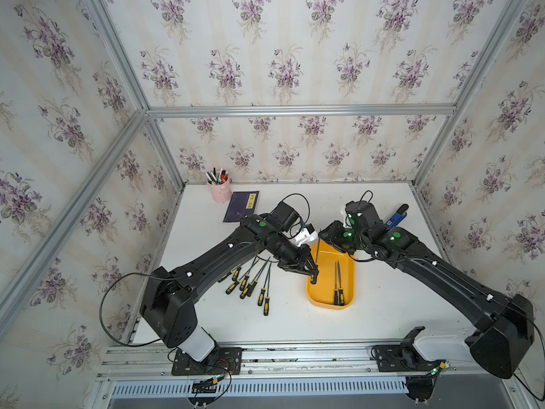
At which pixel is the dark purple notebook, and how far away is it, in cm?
(249, 198), 114.4 cm
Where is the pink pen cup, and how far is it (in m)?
(219, 182), 1.056 m
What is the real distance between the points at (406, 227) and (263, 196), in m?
0.656
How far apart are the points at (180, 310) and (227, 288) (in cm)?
49.3
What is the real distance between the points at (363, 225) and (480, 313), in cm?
26.3
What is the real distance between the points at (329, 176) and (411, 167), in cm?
40.4
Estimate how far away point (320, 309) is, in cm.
84.8
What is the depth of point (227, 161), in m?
1.165
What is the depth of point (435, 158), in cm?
112.9
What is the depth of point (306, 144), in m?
1.115
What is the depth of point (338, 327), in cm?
81.5
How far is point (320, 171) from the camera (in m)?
1.236
